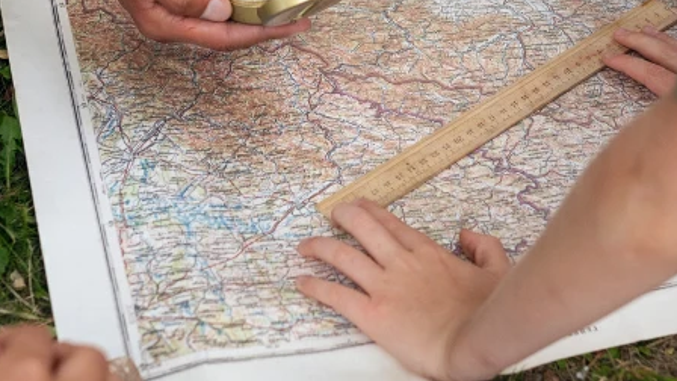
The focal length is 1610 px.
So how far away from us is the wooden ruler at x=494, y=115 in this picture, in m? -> Around 1.048 m.
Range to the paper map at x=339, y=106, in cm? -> Around 105.2 cm.
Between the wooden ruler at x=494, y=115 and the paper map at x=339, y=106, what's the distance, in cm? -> Around 10.2 cm.
